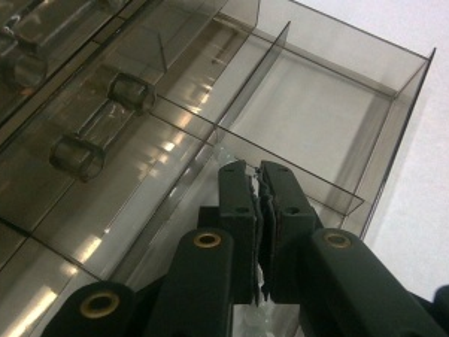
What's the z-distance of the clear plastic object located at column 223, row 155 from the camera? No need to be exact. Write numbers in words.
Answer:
one hundred forty-five millimetres
